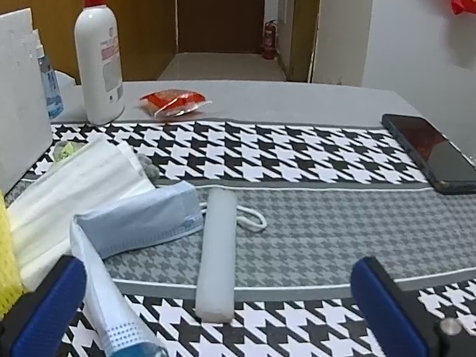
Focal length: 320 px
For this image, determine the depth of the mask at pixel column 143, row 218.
0.204 m.

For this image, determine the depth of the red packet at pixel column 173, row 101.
0.379 m.

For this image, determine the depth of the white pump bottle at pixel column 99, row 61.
0.342 m.

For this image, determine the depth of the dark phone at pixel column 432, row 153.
0.304 m.

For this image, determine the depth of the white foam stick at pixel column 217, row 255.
0.198 m.

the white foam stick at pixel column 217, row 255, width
0.022 m.

